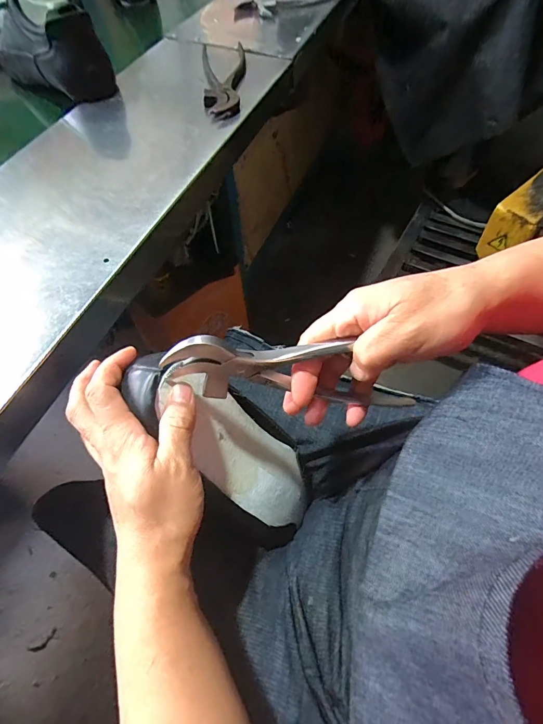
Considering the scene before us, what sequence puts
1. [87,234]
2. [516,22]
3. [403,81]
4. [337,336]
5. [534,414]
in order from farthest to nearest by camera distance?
[403,81], [516,22], [87,234], [337,336], [534,414]

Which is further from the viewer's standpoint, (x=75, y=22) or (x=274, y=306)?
(x=274, y=306)

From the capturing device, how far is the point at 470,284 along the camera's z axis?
230 mm

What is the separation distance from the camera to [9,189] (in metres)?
0.41

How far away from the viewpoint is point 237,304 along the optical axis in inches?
34.98

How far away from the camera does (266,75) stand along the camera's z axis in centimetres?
53.8

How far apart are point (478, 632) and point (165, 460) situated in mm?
183

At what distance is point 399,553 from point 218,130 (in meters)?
0.50

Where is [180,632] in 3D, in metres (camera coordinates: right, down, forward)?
(-0.053, 0.156, 0.215)

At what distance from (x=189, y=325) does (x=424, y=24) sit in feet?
2.58

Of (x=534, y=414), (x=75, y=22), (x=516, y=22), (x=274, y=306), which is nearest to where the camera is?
(x=534, y=414)

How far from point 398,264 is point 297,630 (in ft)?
2.94

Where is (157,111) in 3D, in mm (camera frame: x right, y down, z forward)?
(-150, -330, 492)

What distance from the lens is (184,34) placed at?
0.60 m

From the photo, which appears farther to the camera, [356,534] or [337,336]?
[356,534]

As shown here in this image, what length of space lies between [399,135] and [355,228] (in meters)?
0.38

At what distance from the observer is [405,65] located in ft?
2.79

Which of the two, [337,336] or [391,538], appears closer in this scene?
[391,538]

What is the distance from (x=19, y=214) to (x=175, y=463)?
33.0 centimetres

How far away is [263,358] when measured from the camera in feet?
0.86

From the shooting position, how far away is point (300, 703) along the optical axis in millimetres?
276

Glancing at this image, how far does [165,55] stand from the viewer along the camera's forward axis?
559mm

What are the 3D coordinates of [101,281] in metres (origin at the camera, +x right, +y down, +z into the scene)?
(-0.157, -0.074, 0.346)
